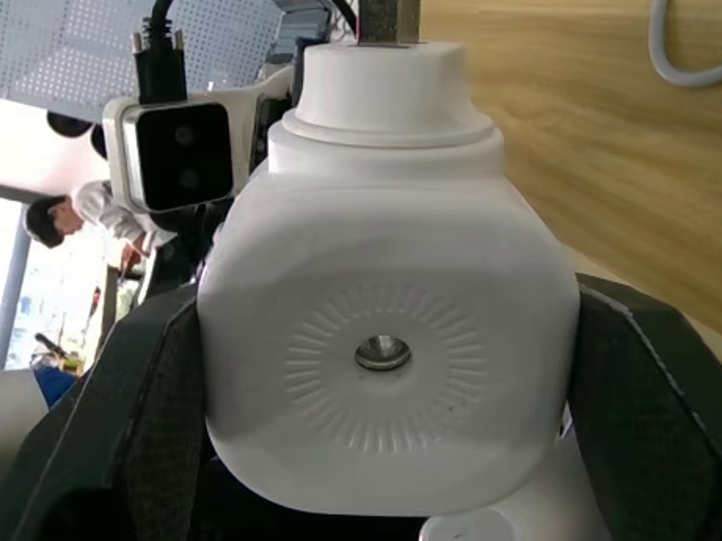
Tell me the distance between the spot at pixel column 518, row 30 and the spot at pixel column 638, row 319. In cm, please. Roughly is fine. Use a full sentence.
distance from the spot at pixel column 518, row 30 to the spot at pixel column 638, row 319 is roughly 42 cm

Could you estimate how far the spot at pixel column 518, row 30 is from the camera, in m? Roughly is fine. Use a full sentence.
From the viewpoint of this photo, the spot at pixel column 518, row 30 is 0.45 m away.

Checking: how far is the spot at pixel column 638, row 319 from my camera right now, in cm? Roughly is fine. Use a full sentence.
The spot at pixel column 638, row 319 is at a depth of 8 cm.

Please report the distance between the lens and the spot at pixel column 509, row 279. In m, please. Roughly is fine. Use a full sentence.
The z-distance from the camera to the spot at pixel column 509, row 279 is 0.08 m.

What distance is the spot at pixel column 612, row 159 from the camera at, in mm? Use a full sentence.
Looking through the camera, the spot at pixel column 612, row 159 is about 348 mm away.

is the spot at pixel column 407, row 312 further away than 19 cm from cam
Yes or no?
No

